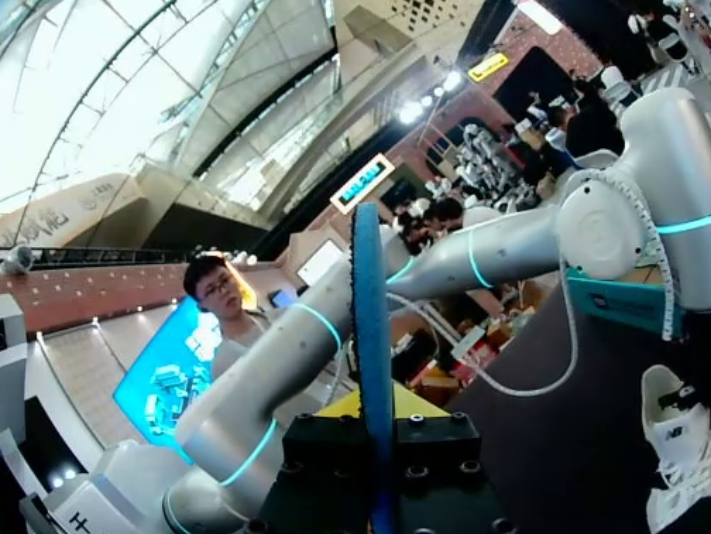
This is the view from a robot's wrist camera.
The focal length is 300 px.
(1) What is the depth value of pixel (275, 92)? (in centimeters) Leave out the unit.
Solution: 506
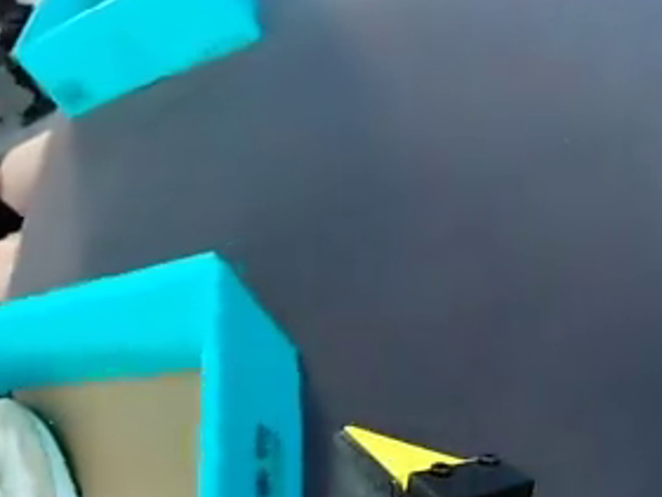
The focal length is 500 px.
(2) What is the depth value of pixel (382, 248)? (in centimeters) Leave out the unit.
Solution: 40
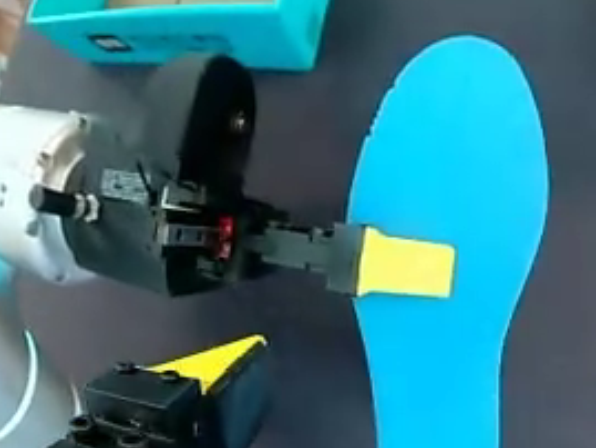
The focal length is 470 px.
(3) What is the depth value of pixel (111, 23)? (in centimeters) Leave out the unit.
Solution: 46
